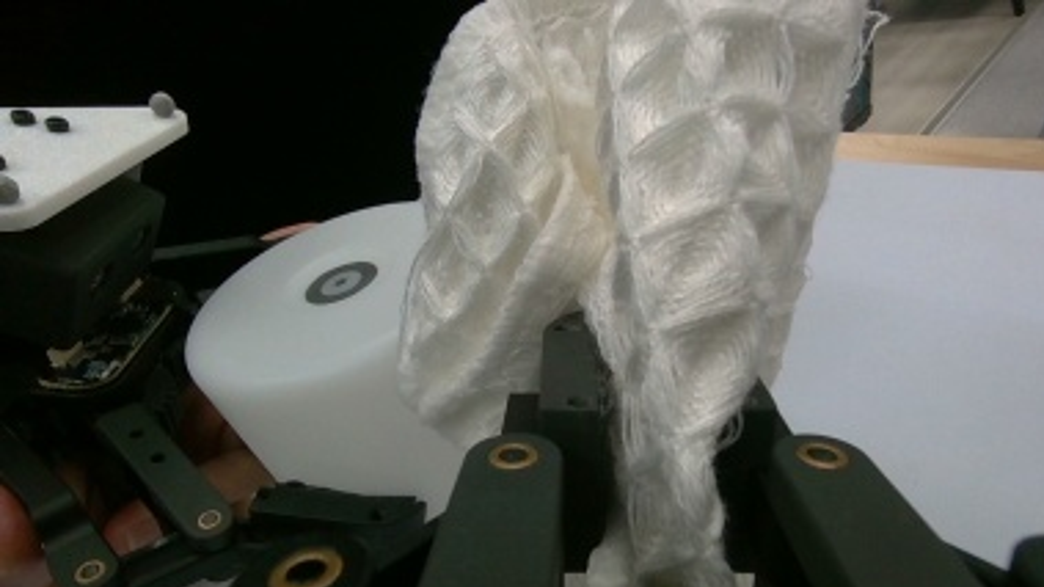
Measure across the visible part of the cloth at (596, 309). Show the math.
True size: about 6.1 cm
Opposite edges: (409, 279), (784, 340)
Apparent size = sqrt((784 - 409)^2 + (340 - 279)^2) = 380 px
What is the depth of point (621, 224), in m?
0.079
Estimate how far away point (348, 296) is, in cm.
16.6
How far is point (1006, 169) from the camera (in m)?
0.383
